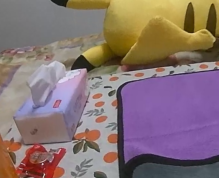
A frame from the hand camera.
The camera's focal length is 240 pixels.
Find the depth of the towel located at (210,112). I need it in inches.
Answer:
13.9 inches
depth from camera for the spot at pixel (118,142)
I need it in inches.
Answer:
13.1 inches
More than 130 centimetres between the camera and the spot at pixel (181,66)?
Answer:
no
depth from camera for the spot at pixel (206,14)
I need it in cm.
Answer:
56.6 centimetres
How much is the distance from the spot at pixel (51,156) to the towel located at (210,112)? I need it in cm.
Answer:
25.3 centimetres
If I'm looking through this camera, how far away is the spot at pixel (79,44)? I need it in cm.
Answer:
91.1 centimetres
